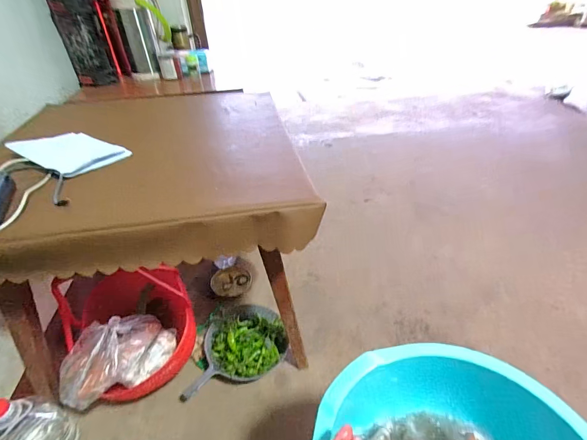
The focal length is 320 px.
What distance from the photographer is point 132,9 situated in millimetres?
1121

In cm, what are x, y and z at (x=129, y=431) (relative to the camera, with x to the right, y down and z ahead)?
(-40.5, 52.5, 79.4)

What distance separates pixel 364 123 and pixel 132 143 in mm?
1920

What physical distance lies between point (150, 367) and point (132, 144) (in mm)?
559

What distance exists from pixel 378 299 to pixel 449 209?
2.192 feet

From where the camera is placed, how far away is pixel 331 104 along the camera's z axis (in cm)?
268.2

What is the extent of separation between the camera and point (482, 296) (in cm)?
109.9

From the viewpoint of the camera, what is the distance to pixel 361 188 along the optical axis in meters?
1.61

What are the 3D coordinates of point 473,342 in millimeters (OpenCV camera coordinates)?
(539, 367, 962)

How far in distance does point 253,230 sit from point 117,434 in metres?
0.67

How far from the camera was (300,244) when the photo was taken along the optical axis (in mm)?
587

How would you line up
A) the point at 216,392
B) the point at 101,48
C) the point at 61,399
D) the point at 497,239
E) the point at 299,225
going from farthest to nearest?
the point at 497,239, the point at 101,48, the point at 216,392, the point at 61,399, the point at 299,225

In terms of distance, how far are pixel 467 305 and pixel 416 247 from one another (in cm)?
31.2

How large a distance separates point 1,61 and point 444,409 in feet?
4.28

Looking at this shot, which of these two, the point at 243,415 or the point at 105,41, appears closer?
the point at 243,415

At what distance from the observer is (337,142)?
81.36 inches

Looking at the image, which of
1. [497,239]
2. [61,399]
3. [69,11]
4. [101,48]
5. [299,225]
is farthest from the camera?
[497,239]

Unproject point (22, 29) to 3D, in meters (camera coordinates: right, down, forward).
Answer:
(-0.779, -0.546, 0.921)

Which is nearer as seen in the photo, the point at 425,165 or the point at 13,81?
the point at 13,81

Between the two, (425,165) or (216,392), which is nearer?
(216,392)

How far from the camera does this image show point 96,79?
3.853 feet

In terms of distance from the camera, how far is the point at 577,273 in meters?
1.11

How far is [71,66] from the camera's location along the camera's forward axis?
3.697 feet
